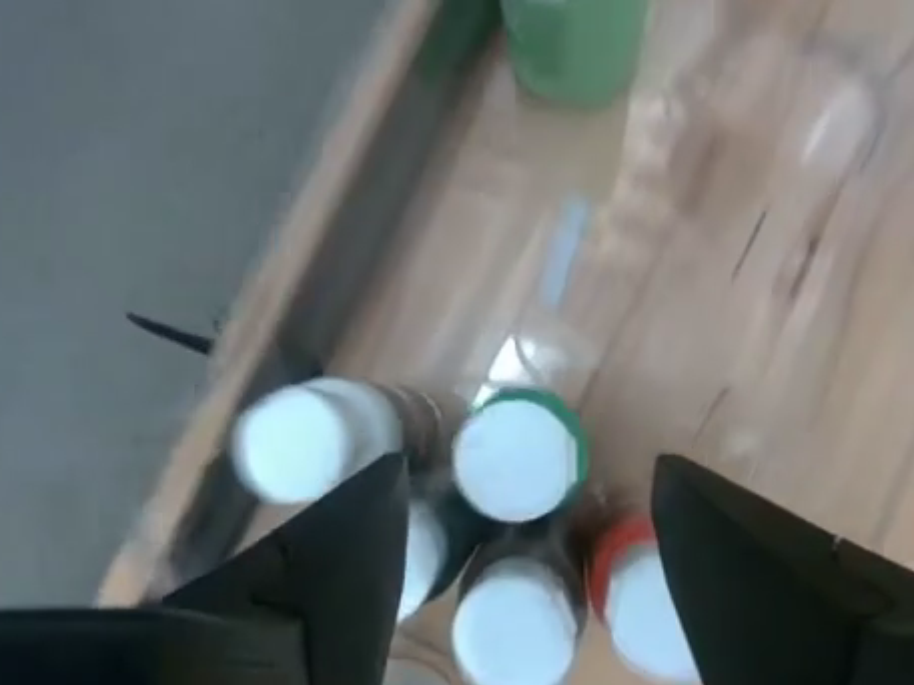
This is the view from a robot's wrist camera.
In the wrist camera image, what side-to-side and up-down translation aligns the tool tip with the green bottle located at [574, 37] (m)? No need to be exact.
0.02 right / 0.08 up
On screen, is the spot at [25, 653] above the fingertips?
no
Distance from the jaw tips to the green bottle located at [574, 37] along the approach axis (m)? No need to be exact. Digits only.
0.12
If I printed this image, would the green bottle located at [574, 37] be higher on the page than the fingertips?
yes
